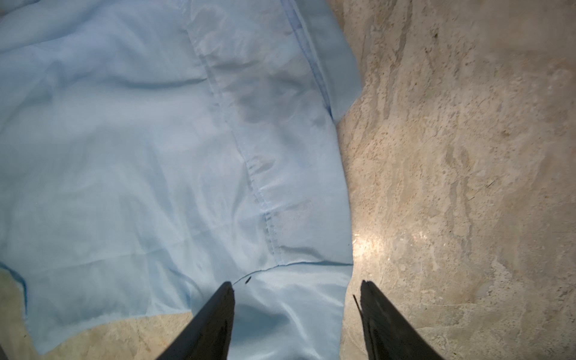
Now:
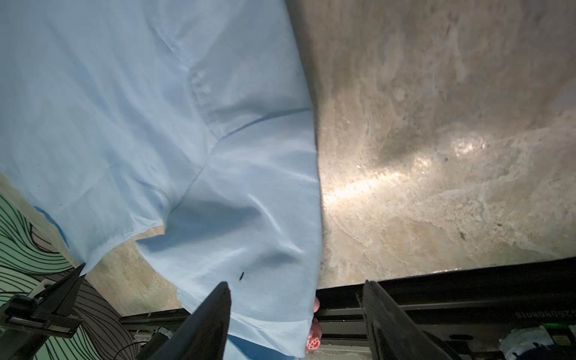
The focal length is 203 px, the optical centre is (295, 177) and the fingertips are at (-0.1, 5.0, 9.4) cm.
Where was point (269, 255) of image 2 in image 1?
[291, 358]
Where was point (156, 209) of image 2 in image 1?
[182, 299]
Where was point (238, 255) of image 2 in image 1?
[267, 358]
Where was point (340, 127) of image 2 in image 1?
[365, 275]
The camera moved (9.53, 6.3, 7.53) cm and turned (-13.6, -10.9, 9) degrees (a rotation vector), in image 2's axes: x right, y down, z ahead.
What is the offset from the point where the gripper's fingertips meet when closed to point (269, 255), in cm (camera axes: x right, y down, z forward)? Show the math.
Match in image 1: (291, 358)
Lens distortion: small
Without the rotation = (291, 358) rotated by (13.6, 10.9, -9) degrees = (349, 285)
Shift in x = 349 − 269 = 80 px
Pixels from centre = 349 − 295 = 54 px
Depth = (focal length × move right − pixels from centre × move ahead) ÷ shift = (203 × 9.53 − 54 × 7.53) ÷ 80 = (1934.59 − 406.62) ÷ 80 = 1527.97 ÷ 80 = 19.1 cm
Right of the camera ≈ -2.5 cm
Down from the camera ≈ 6.8 cm
From the fingertips = (right, down, depth) − fingertips = (-2.5, 6.8, 19.1) − (-0.1, 5.0, 9.4) = (-2.4, 1.8, 9.7) cm
Would the fingertips close on that exact spot? no
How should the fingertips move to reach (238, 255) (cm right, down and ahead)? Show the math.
Match in image 1: (267, 358)
Lens distortion: small
Without the rotation = (267, 358) rotated by (13.6, 10.9, -9) degrees = (328, 285)
Shift in x = 328 − 238 = 90 px
Pixels from centre = 328 − 295 = 33 px
Depth = (focal length × move right − pixels from centre × move ahead) ÷ shift = (203 × 9.53 − 33 × 7.53) ÷ 90 = (1934.59 − 248.49) ÷ 90 = 1686.1 ÷ 90 = 18.7 cm
Right of the camera ≈ -5.3 cm
Down from the camera ≈ 6.8 cm
From the fingertips = (right, down, depth) − fingertips = (-5.3, 6.8, 18.7) − (-0.1, 5.0, 9.4) = (-5.2, 1.8, 9.3) cm
Would the fingertips close on that exact spot? no
